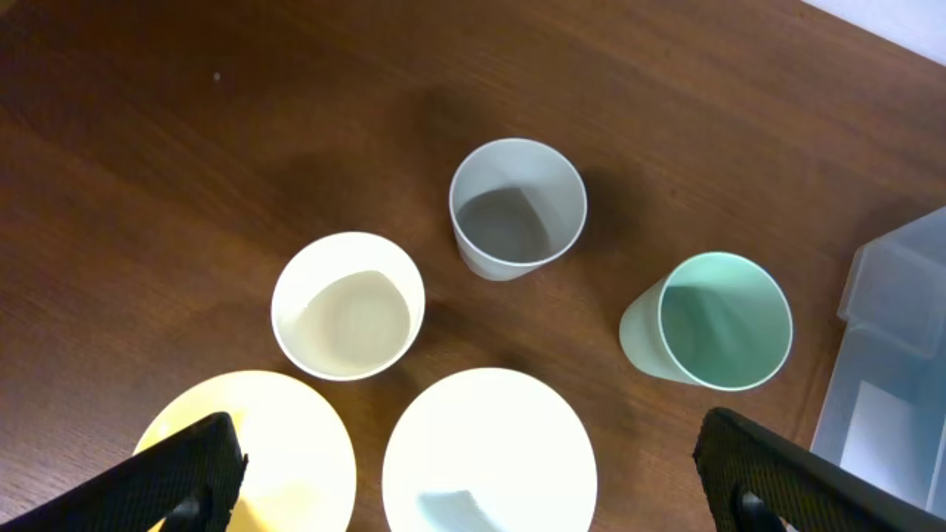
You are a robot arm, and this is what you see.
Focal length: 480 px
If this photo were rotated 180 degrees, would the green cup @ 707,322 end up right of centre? no
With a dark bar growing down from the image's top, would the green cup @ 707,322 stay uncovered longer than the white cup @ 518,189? yes
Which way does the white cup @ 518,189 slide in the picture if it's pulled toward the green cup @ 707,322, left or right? right
